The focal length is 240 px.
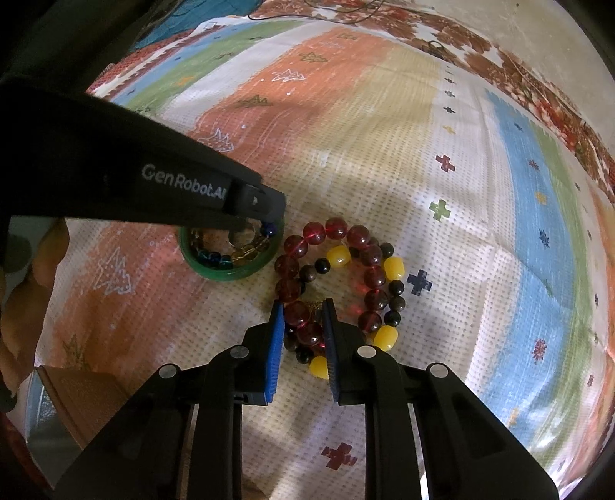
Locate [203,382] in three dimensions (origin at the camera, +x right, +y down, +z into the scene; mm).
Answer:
(-35, 44, 65)

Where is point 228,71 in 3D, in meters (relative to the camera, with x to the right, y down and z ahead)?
(-0.102, -0.235, 0.230)

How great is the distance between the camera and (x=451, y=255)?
14.0cm

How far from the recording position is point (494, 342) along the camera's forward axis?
115 mm

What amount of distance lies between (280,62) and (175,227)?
0.257m

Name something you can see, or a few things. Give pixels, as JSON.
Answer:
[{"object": "small beaded bracelet", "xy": [231, 250]}, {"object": "red bead bracelet", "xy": [304, 327]}]

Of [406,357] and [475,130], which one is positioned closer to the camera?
[406,357]

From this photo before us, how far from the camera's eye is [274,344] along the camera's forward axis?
84 millimetres

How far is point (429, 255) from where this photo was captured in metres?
0.139

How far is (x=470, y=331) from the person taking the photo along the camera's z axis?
0.119 metres

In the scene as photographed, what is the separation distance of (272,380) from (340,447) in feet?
0.247

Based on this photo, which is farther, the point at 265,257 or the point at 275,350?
the point at 265,257

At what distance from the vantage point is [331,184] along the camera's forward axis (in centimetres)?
16.1

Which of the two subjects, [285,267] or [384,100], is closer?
[285,267]

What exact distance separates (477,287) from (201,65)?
16.90 inches

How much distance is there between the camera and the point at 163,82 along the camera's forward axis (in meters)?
0.236

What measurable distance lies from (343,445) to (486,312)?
125mm

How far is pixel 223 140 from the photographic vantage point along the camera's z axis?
0.602 feet
